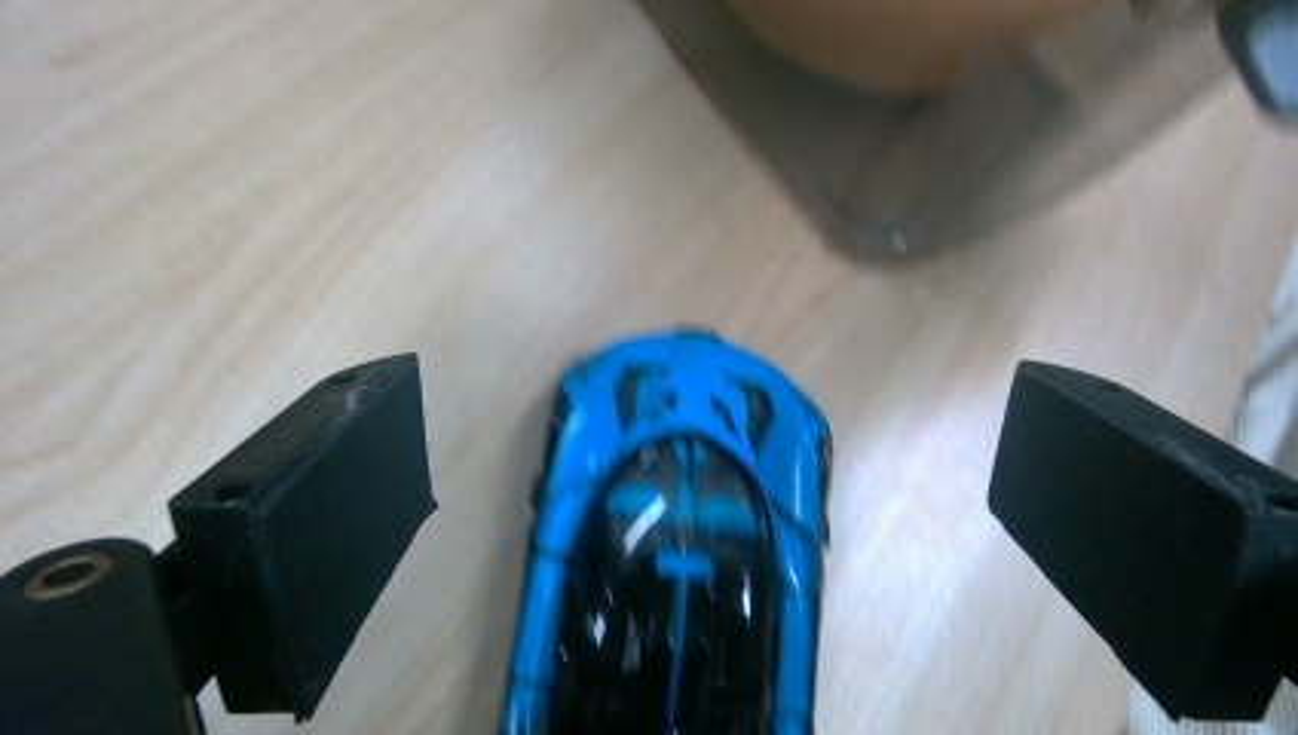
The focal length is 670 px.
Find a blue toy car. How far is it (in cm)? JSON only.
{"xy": [665, 644], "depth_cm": 13.1}
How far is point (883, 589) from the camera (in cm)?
16.7
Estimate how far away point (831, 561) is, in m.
0.169
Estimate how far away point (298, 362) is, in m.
0.176
